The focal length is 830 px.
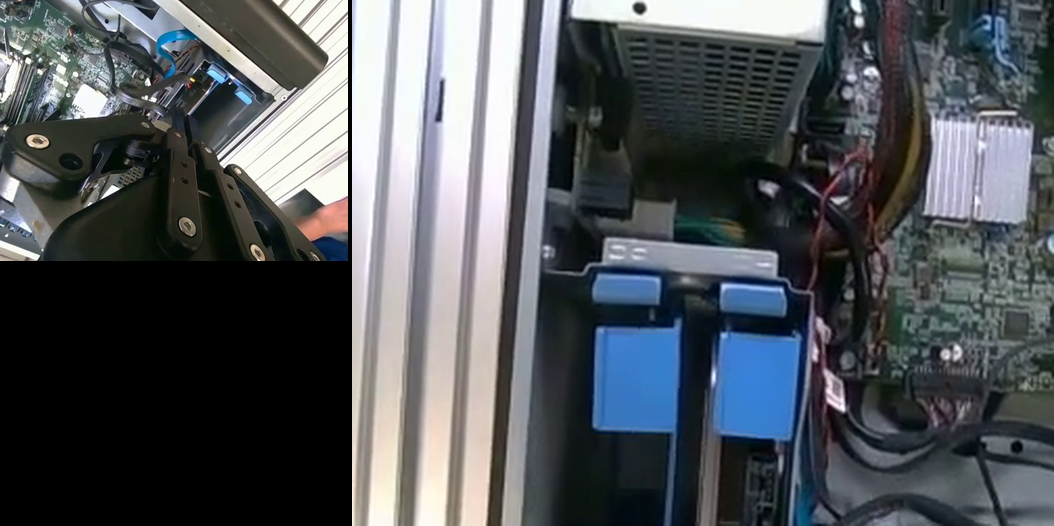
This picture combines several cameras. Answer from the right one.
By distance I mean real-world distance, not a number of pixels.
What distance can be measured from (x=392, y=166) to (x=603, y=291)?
20.5cm

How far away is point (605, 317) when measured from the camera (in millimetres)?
210

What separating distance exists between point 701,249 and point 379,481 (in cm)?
21.9

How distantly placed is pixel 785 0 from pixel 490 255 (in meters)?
0.205

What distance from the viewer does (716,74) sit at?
236 mm

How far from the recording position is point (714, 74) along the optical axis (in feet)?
0.775

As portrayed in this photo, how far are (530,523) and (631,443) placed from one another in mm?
120

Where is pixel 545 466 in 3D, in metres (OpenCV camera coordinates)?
(-0.044, 0.057, 0.228)

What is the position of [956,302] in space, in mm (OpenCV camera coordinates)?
(108, 16, 349)

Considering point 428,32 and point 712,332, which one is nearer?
point 712,332

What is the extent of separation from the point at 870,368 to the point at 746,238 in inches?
3.56

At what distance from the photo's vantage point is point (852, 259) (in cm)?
28.2

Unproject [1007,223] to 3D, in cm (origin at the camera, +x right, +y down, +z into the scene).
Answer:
(13.0, -1.6, 35.2)

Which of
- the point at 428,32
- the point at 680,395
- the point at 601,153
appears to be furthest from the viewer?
the point at 428,32

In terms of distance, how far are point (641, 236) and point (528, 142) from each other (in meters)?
0.070

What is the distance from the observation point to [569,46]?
21.8 centimetres

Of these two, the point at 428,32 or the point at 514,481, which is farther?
the point at 428,32

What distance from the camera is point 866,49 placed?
1.158 feet

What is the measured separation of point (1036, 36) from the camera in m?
0.362

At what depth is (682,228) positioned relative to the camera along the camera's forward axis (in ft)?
0.904

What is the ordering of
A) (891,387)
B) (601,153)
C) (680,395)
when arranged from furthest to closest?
(891,387), (601,153), (680,395)

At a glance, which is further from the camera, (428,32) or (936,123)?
(428,32)

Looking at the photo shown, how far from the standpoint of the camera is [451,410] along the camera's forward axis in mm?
358
